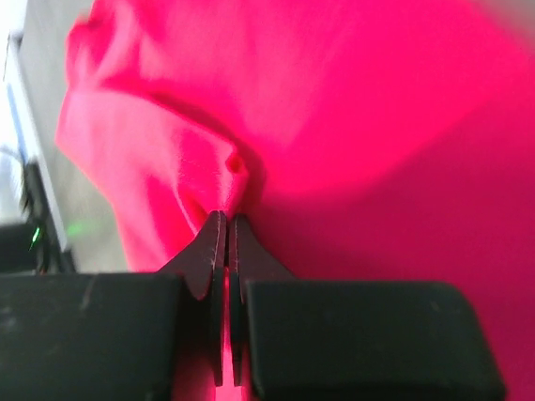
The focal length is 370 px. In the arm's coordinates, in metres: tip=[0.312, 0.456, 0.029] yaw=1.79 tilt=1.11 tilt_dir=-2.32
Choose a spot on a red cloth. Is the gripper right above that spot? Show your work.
Red cloth: pixel (323, 93)
Where the gripper would land: (240, 218)
Offset right in the image ≈ 0.042 m
Offset up in the image ≈ 0.046 m
Image right, in the arm's axes = (cos(yaw), sin(yaw)) = (cos(1.79), sin(1.79)) = (-0.217, 0.976)
Image up, in the arm's axes = (-sin(yaw), cos(yaw)) = (-0.976, -0.217)
Move = offset right · image right + offset up · image up = 0.042 · (-0.217, 0.976) + 0.046 · (-0.976, -0.217) = (-0.054, 0.031) m
Goal = tip + move = (0.312, 0.456) + (-0.054, 0.031) = (0.258, 0.487) m
Distance to move = √((-0.054)² + 0.031²) = 0.062 m
Lined up (within 0.02 m)? 0.062 ≥ 0.02, so no
